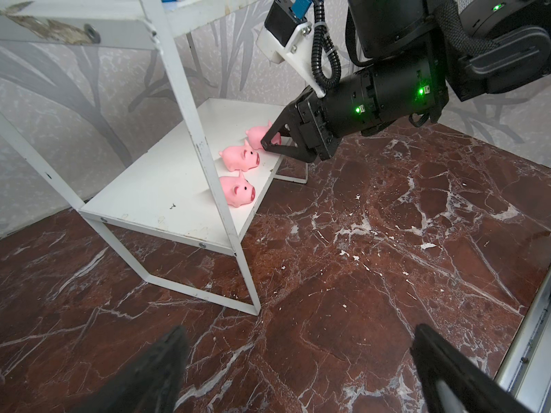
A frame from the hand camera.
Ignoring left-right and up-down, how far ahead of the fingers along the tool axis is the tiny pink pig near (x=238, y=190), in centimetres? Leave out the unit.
17.0

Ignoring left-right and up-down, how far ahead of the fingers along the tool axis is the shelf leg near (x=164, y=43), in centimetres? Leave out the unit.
7.2

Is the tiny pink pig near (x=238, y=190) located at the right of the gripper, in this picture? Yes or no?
no

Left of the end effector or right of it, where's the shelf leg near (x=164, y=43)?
left

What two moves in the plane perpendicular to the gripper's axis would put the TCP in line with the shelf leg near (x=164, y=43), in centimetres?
left 6.4 / up 10.3

